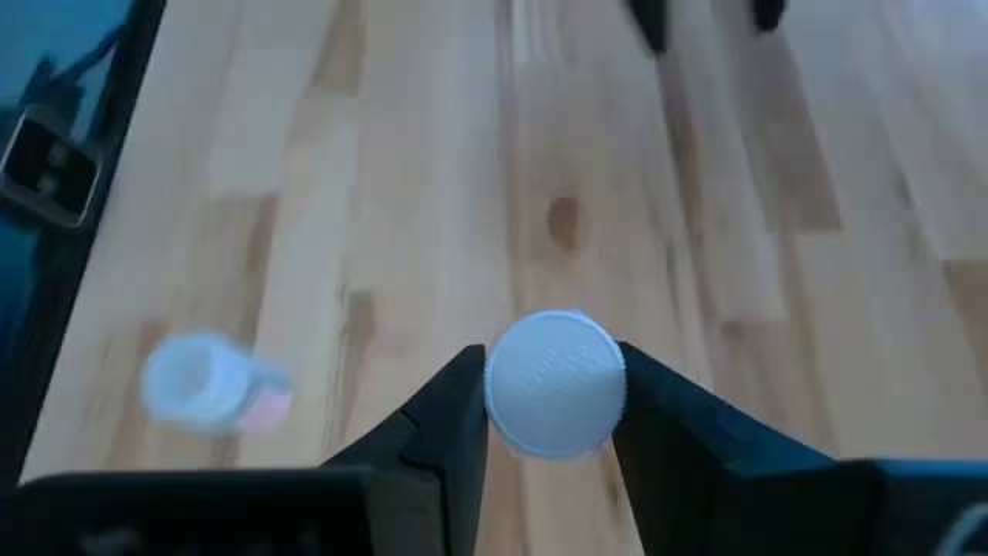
Does the small bottle at pixel <213, 391> measure less than 80 millimetres from side to side? Reply YES or NO.
Answer:
YES
If you measured the small bottle at pixel <213, 391> with a tape, what would you get along its longest side? Reply in plain English.
Answer:
Looks like 61 millimetres.
What's the range from the camera to the white cap at pixel <553, 371>? Reply in plain English.
Answer:
Around 91 millimetres.
